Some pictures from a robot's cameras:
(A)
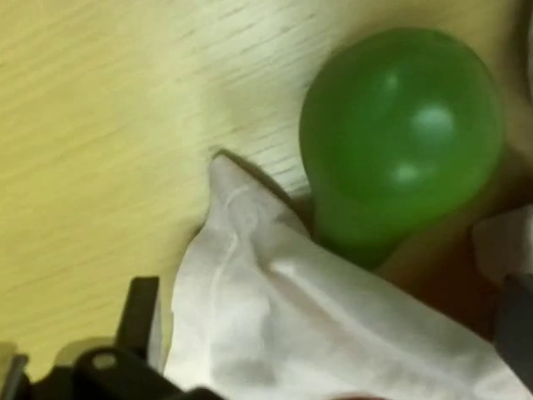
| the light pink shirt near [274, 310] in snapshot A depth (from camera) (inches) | 10 |
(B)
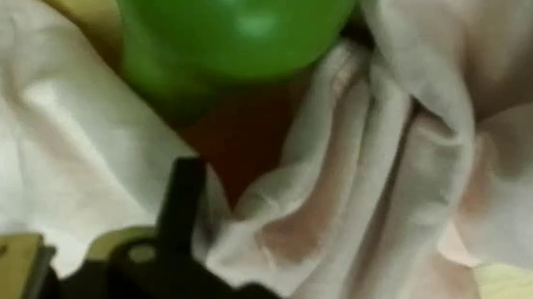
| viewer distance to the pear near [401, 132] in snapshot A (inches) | 8 |
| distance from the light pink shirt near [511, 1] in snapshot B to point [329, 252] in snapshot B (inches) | 3 |
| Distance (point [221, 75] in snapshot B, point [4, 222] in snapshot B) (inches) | 4 |
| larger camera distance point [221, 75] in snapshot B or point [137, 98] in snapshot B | point [137, 98] in snapshot B |
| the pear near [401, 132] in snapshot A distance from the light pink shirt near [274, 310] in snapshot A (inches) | 4 |
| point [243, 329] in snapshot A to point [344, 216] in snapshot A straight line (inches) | 3 |
